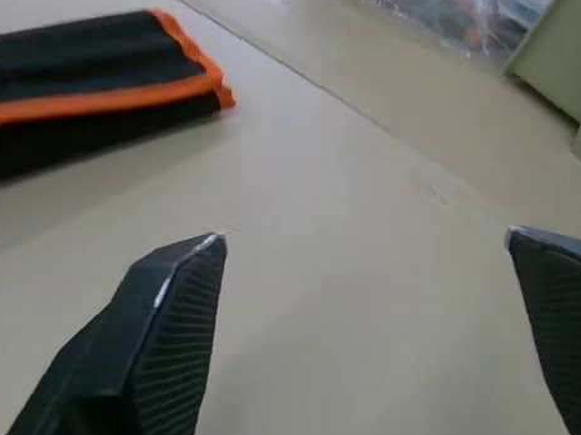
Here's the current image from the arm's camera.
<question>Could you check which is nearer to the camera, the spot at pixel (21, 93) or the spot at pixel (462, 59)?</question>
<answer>The spot at pixel (21, 93)</answer>
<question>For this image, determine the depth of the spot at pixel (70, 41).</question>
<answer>0.211 m</answer>
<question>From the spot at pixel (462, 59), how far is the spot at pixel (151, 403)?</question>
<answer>0.294 m</answer>
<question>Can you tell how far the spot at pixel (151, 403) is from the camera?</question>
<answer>0.063 m</answer>
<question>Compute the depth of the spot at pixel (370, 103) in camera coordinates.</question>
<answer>0.240 m</answer>
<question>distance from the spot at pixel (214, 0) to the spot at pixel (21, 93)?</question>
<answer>0.147 m</answer>
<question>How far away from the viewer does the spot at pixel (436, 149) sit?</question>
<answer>0.223 m</answer>
